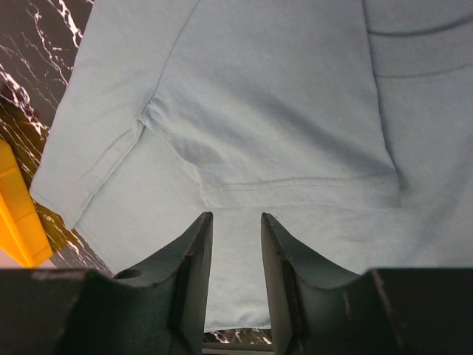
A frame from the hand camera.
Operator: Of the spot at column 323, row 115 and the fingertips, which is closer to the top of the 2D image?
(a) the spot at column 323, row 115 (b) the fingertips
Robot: (a) the spot at column 323, row 115
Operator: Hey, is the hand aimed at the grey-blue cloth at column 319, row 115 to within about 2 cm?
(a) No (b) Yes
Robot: (a) No
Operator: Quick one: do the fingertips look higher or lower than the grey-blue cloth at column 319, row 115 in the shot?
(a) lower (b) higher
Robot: (a) lower
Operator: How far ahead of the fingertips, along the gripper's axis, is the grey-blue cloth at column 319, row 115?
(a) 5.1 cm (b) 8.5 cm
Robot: (b) 8.5 cm
